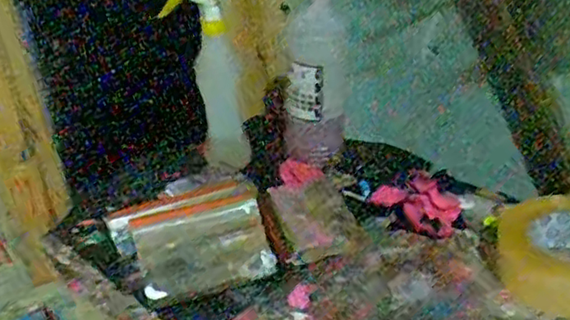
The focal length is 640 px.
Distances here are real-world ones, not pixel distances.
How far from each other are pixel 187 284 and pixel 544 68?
0.462 metres

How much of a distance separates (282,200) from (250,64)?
313 mm

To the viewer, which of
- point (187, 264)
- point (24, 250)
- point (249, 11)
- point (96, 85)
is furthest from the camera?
point (249, 11)

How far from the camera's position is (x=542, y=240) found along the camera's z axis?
27.27 inches

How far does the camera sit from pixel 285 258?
2.309 ft

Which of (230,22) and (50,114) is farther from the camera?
(230,22)

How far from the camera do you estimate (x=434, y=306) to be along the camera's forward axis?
0.630 m

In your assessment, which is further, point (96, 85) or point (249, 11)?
point (249, 11)

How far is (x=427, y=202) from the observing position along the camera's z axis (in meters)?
0.760

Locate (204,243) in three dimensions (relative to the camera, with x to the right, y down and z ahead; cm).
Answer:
(-8.6, 8.9, 68.3)

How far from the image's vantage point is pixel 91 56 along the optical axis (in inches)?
33.16

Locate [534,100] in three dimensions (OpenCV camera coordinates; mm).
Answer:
(312, -74, 801)

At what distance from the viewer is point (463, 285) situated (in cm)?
64.7

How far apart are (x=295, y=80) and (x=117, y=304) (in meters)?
0.335

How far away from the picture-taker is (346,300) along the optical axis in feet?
2.146

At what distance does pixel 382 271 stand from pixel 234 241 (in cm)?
16.1

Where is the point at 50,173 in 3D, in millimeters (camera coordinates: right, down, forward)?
(-307, 18, 843)

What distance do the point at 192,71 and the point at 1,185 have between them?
267 millimetres

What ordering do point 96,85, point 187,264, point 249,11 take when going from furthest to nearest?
1. point 249,11
2. point 96,85
3. point 187,264

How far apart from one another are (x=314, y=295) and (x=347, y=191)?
0.191 metres

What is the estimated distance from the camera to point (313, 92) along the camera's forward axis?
31.33 inches

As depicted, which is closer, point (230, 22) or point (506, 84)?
point (506, 84)

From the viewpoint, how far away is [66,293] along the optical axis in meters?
0.623
